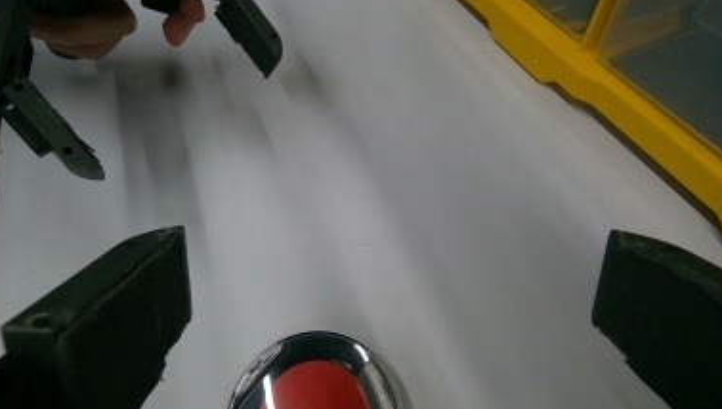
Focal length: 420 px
Operator: The spot at (623, 65) and the spot at (310, 325): which is further from the camera?
Robot: the spot at (623, 65)
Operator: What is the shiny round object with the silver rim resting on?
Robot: A white surface
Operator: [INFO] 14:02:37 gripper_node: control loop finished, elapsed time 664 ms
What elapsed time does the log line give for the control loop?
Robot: 664 ms
Operator: Along the viewing direction, how far away is the disc at (318, 396)? Write numbers in words.
Robot: fifteen centimetres
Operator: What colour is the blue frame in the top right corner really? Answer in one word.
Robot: Yellow
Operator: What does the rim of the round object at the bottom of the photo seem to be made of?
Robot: It seems to be made of shiny, chrome-like metal or plastic.
